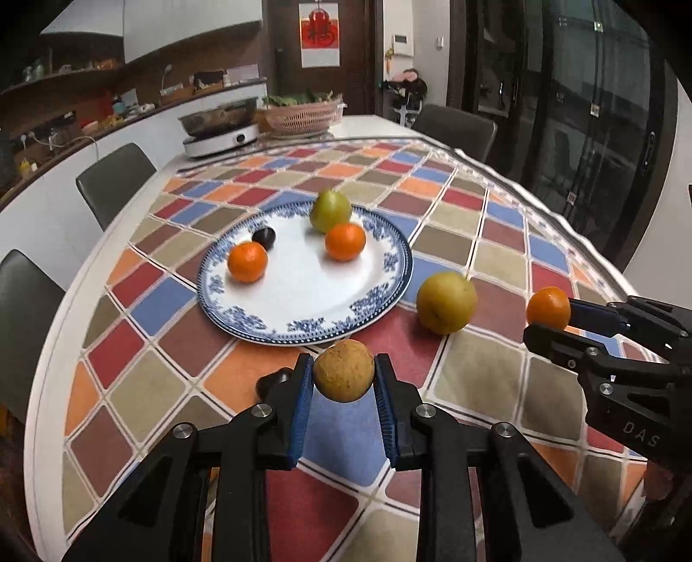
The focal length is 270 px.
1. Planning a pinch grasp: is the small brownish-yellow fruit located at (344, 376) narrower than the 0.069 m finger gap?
Yes
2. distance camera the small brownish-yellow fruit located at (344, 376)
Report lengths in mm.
Around 104 mm
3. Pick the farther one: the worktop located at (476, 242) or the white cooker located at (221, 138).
The white cooker
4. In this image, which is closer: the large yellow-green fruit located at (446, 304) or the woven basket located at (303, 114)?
The large yellow-green fruit
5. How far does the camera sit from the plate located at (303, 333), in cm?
Around 19.6 cm
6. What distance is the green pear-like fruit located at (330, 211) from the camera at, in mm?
Around 276 mm
